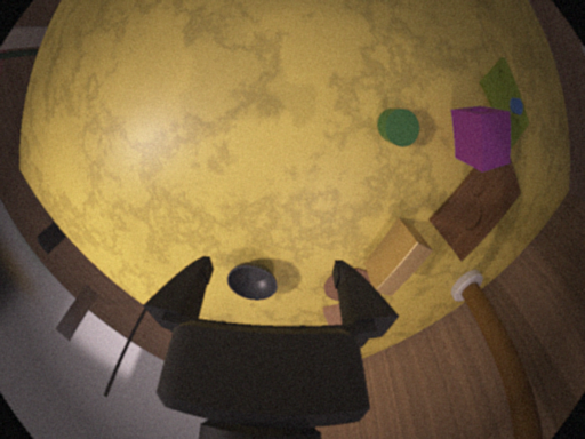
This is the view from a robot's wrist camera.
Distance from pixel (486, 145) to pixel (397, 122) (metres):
0.122
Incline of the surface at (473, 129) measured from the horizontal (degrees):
90
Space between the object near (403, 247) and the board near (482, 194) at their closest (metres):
0.028
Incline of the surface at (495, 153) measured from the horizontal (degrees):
0
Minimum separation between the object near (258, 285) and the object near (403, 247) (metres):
0.143
